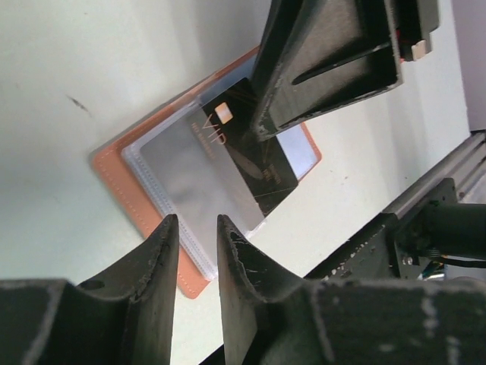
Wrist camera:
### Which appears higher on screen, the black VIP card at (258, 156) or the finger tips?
The black VIP card at (258, 156)

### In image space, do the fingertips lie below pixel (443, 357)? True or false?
False

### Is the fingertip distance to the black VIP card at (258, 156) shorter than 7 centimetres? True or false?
False

